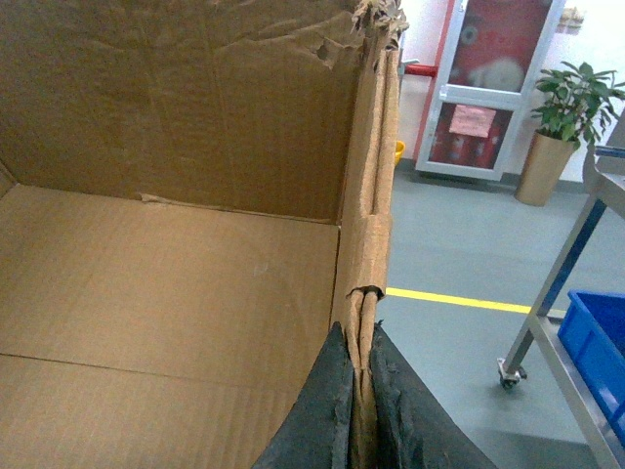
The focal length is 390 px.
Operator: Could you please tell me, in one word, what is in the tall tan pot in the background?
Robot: Plant
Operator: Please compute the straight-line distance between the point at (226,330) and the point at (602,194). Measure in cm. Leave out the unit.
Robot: 102.6
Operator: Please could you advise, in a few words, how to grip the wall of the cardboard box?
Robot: Gently, without crushing or tearing it
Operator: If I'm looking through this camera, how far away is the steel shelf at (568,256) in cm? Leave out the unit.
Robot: 105.9
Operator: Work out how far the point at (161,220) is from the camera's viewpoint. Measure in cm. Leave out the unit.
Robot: 33.4
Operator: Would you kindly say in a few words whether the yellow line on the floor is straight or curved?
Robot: It is straight
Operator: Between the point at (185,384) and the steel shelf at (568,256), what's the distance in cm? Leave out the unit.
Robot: 111.3
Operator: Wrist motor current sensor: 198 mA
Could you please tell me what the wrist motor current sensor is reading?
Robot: The wrist motor current sensor reads 198 mA.
